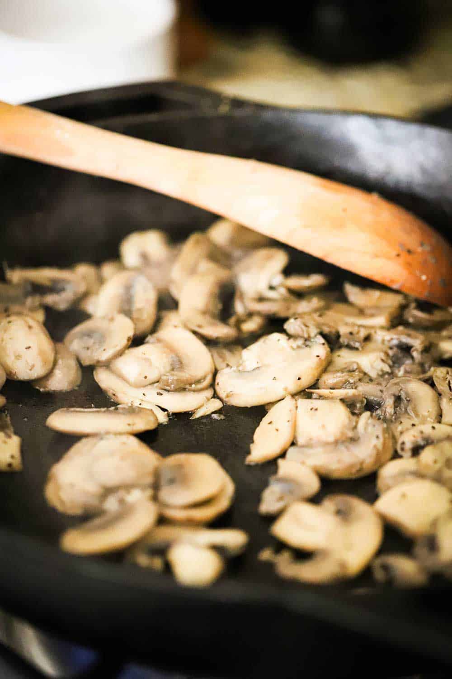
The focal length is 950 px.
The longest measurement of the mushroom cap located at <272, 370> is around 0.04 m.
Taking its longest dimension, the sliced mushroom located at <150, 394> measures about 0.03 m.
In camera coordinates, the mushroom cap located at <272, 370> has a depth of 0.29 m.
